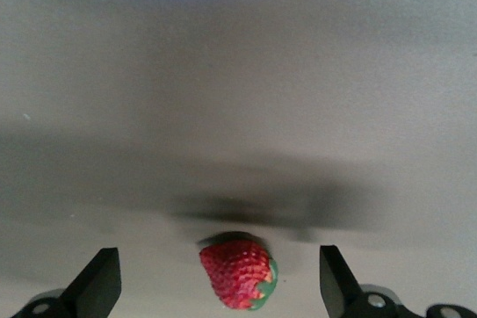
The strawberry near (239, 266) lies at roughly 15.9 cm from the camera.
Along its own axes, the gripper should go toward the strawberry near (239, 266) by 0.9 cm right and 0.4 cm down.
